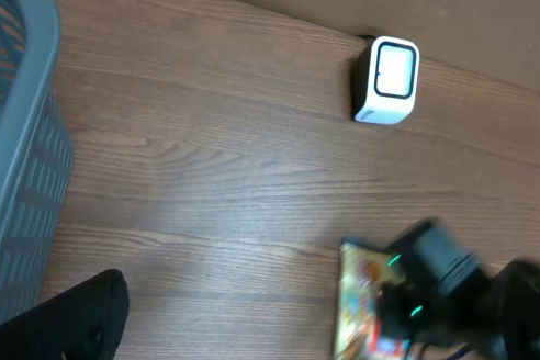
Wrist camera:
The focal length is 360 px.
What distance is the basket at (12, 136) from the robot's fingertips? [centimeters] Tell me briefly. Looks like 19.6 cm.
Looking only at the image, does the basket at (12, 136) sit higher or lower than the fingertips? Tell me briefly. In the image, the basket at (12, 136) appears higher than the fingertips.
